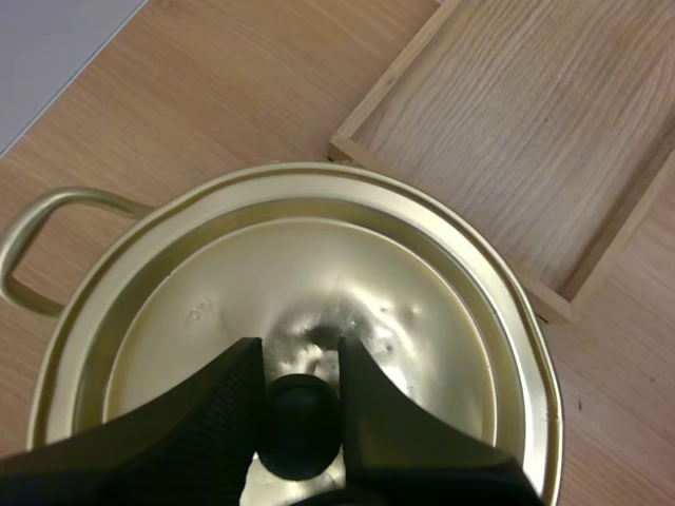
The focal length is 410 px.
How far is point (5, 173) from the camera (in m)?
0.228
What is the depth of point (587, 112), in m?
0.240
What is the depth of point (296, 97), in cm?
24.2
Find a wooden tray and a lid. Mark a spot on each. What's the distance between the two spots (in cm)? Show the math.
Wooden tray: pixel (525, 111), depth ≈ 23.9 cm
Lid: pixel (299, 255), depth ≈ 14.8 cm
Difference in the image plane ≈ 14.8 cm
Depth difference = 23.9 - 14.8 = 9.1 cm
Total distance = sqrt(difference in the image plane^2 + depth difference^2) = sqrt(14.8^2 + 9.1^2) = 17.4 cm
